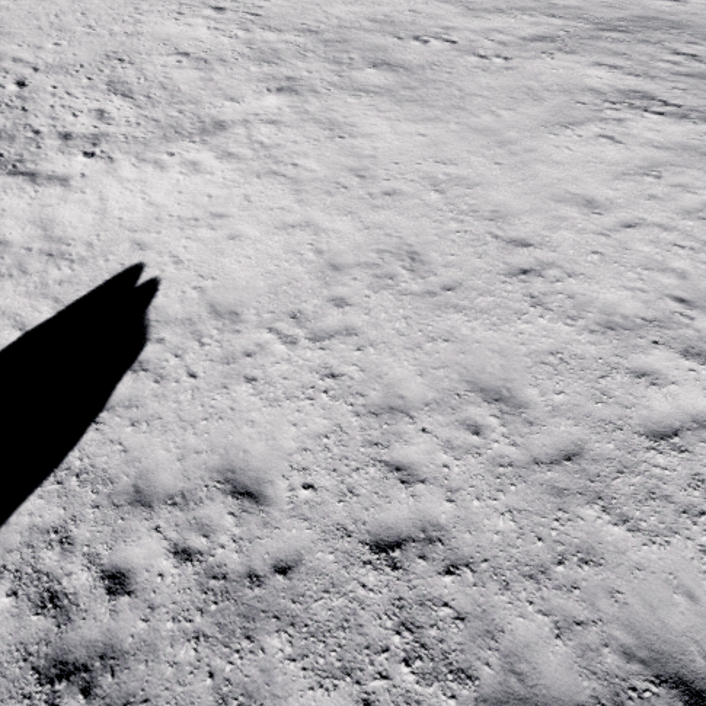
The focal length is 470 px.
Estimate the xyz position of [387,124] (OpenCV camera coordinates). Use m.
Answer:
(1.15, -7.40, 14.45)

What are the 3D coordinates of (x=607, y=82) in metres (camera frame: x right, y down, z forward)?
(8.51, -9.04, 14.35)

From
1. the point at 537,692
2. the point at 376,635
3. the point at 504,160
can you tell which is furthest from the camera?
the point at 504,160

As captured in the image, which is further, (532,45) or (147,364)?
(532,45)

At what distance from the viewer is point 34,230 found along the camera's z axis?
1309cm

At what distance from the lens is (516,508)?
20.6ft

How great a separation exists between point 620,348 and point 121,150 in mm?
15548

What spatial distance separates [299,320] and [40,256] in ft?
25.2

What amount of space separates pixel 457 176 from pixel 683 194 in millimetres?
5307

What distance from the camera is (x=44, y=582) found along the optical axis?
699 cm

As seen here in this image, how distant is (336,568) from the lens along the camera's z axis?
249 inches

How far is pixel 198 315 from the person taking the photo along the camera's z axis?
1033 cm

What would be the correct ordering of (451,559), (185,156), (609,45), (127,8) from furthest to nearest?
1. (127,8)
2. (609,45)
3. (185,156)
4. (451,559)

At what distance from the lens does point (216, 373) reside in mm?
9092

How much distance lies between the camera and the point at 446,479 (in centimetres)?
682

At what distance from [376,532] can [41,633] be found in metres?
4.45

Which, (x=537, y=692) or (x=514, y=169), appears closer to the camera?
(x=537, y=692)

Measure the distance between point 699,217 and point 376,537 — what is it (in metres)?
9.30

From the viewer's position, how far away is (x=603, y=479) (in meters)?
6.28

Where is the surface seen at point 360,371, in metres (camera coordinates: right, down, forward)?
(0.16, 0.31, 8.43)

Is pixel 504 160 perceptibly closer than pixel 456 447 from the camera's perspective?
No

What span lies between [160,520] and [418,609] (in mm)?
3989

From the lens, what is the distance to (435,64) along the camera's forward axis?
16.8 metres
